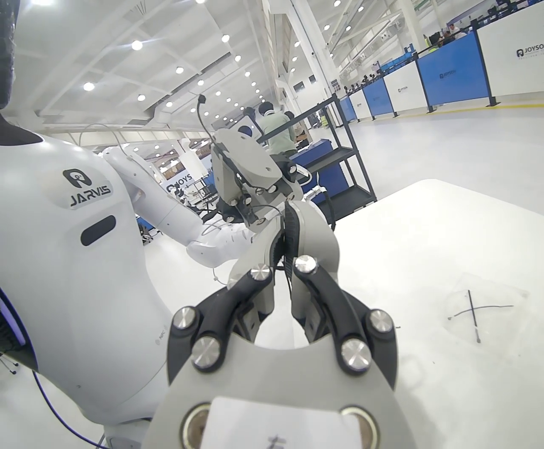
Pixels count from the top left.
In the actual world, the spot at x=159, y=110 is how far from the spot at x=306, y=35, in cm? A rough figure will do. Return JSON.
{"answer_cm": 452}

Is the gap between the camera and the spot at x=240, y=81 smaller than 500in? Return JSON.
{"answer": true}

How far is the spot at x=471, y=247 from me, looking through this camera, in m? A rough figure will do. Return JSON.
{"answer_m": 0.43}

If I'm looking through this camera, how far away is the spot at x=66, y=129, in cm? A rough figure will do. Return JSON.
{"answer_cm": 391}

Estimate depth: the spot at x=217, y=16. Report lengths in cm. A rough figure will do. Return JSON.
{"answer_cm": 389}

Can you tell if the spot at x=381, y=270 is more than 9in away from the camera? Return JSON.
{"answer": true}

